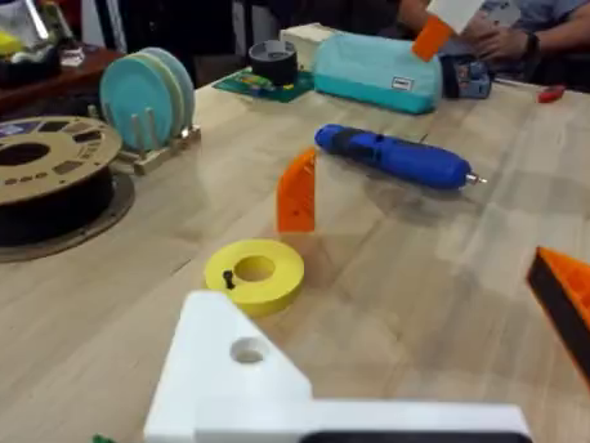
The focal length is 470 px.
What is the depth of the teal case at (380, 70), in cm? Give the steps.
Real size ≈ 22.2 cm
Endpoints: (316, 58), (441, 83)
Apparent size = √((441 - 316)² + (83 - 58)²) = 127 px
Distance = focal length × real size / apparent size = 470 × 22.2 / 127 = 82.2 cm
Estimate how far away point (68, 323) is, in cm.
38.8
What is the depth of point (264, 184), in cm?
57.3
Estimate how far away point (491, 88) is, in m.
0.826
